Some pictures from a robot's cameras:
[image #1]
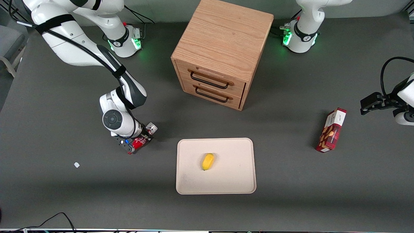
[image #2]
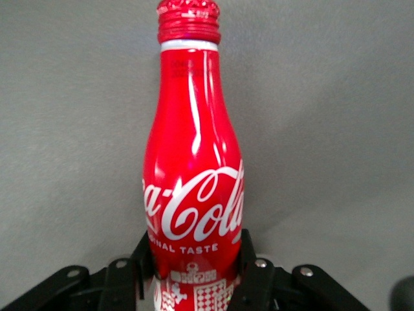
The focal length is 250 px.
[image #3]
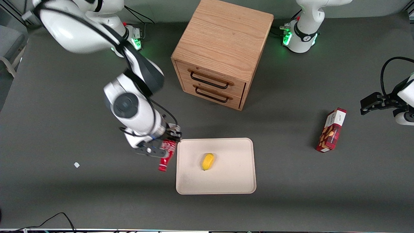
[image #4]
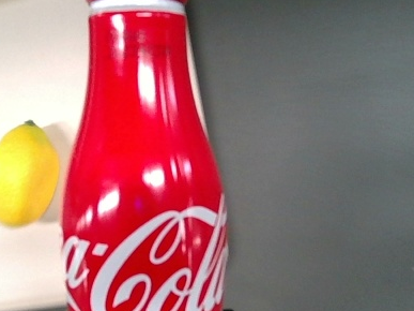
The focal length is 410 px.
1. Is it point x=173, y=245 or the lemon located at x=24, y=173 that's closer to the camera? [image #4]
Point x=173, y=245 is the nearer one.
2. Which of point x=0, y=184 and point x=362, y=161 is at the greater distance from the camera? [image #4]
Point x=362, y=161 lies farther out.
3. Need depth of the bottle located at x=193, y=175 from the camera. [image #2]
10.0 cm.
